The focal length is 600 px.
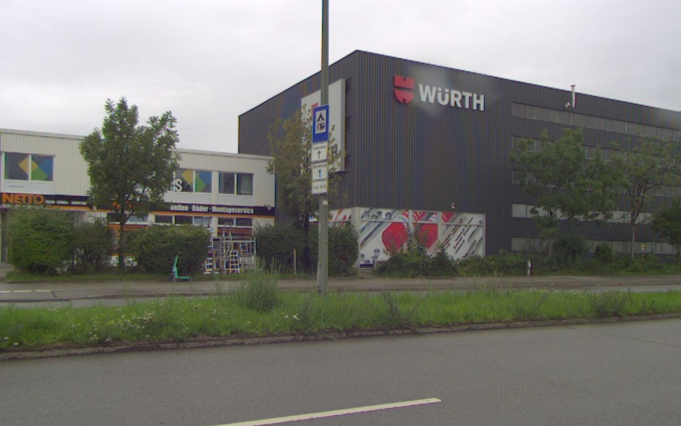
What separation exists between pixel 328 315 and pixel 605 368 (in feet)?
12.6

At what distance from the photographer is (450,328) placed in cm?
977

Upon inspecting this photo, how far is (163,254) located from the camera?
25.1 m

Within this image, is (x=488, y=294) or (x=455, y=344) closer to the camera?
(x=455, y=344)

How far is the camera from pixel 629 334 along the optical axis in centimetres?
983

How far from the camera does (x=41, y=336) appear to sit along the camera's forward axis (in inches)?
271

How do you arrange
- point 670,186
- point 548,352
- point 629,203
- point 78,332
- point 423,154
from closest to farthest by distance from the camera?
point 78,332 → point 548,352 → point 423,154 → point 629,203 → point 670,186

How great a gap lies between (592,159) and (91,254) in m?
29.0

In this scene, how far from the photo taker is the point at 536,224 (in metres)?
37.3

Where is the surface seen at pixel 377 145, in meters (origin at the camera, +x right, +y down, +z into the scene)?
(2.12, -3.79, 35.69)

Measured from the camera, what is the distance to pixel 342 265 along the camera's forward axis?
29.7 metres

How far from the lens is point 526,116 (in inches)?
1671

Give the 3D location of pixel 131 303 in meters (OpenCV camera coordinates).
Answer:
(-2.98, 1.24, 8.24)

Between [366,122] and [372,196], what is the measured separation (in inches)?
164

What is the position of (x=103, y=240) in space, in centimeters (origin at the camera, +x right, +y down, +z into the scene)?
(-994, 110, 2435)

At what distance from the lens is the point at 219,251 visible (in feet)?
101

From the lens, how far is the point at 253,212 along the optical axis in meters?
43.5

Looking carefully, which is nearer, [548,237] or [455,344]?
[455,344]

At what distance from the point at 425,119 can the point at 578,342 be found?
29883mm

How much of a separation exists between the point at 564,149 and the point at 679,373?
30972 mm

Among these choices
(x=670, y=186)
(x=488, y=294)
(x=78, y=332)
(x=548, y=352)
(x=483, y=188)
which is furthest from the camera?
(x=670, y=186)

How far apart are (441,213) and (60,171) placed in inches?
935

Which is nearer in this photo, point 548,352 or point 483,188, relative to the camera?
point 548,352
